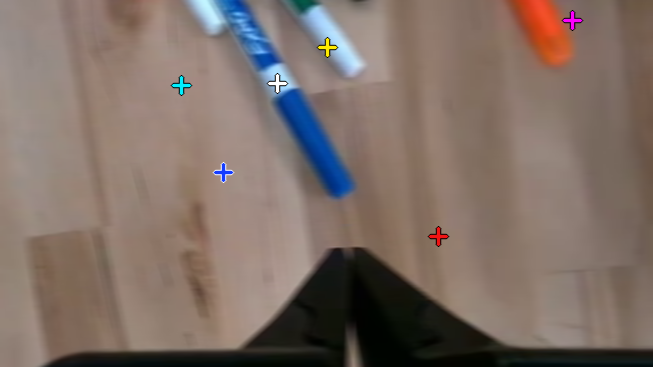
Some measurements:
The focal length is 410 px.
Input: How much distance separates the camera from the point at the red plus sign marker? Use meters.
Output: Approximately 0.166 metres
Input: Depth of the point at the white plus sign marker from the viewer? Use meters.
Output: Approximately 0.160 metres
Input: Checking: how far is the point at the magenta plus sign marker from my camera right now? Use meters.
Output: Approximately 0.161 metres
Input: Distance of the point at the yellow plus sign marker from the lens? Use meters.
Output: Approximately 0.164 metres
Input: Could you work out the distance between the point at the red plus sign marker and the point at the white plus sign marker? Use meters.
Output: Approximately 0.090 metres
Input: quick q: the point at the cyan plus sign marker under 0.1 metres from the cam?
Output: No
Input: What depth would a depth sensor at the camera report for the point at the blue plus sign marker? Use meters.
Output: Approximately 0.173 metres
